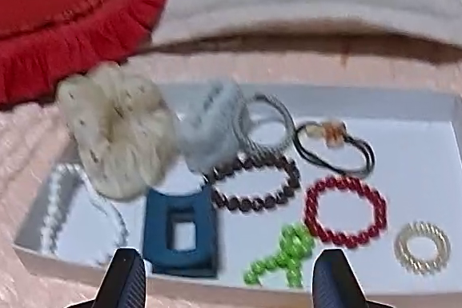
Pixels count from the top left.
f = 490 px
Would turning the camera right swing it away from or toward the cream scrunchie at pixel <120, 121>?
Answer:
away from
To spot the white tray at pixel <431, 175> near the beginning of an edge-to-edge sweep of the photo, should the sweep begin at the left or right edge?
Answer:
right
